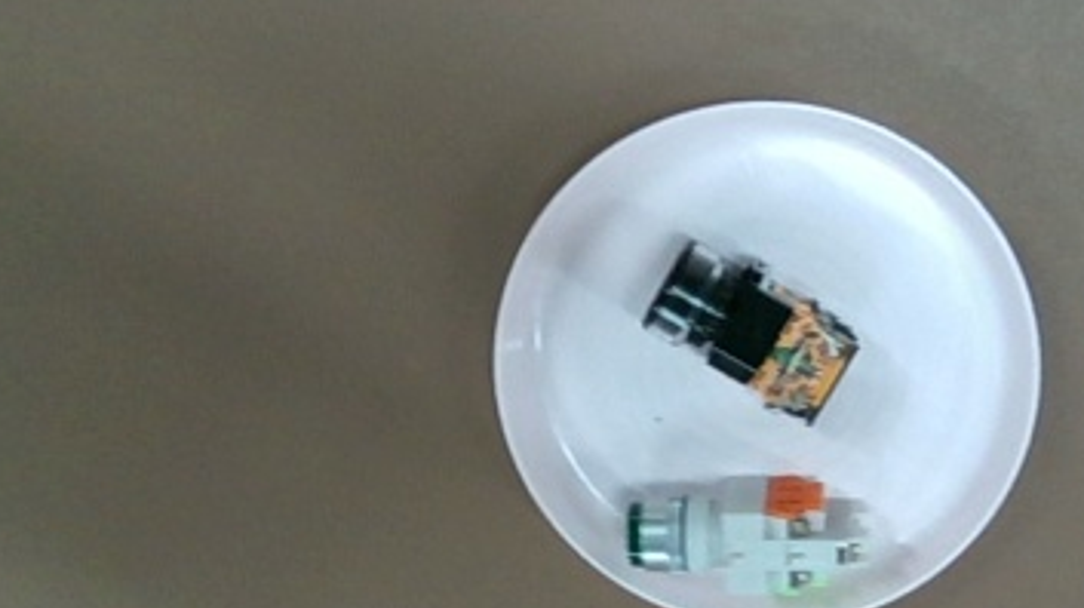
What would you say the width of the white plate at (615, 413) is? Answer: About 18.6 centimeters
